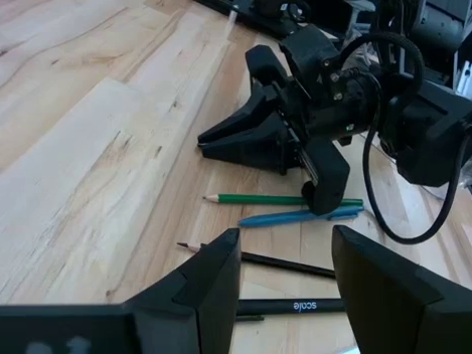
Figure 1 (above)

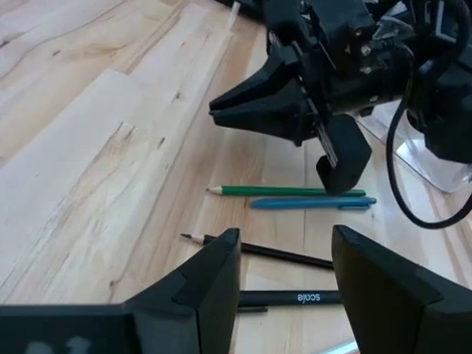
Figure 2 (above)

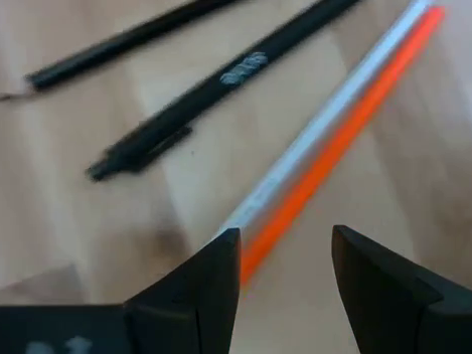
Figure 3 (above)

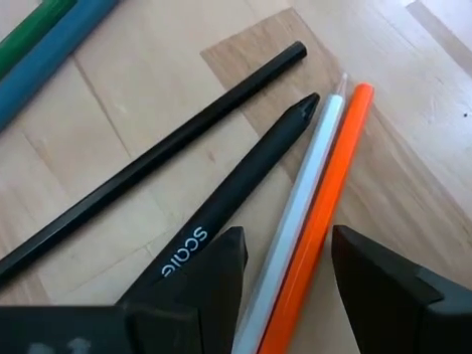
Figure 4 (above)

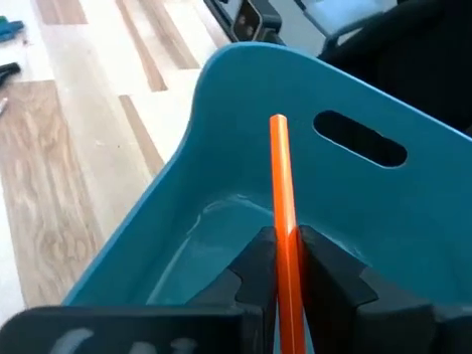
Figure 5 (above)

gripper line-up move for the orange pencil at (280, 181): 0.002 meters left, then 0.019 meters up
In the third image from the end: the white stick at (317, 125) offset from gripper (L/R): 0.016 meters right
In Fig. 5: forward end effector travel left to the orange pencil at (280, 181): 0.005 meters
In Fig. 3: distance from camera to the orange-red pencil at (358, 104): 0.139 meters
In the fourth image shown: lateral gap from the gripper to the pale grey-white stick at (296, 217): 0.003 meters right
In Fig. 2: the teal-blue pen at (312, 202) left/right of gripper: right
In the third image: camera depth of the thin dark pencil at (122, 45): 0.132 meters
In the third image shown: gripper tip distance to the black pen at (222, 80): 0.067 meters
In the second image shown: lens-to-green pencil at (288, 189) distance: 0.300 meters
